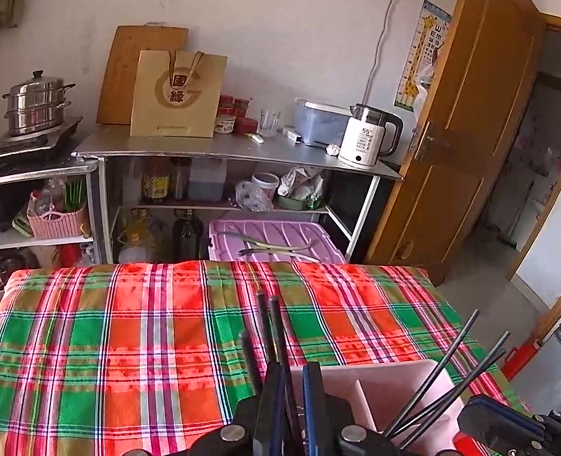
[INFO] range to pixel (431,160): 1.3 m
[INFO] farther from lens, pixel (96,233) or pixel (327,126): pixel (327,126)
[INFO] pixel (156,259)/pixel (98,220) closer to camera: pixel (98,220)
[INFO] pixel (268,60) depth value: 1.3 m
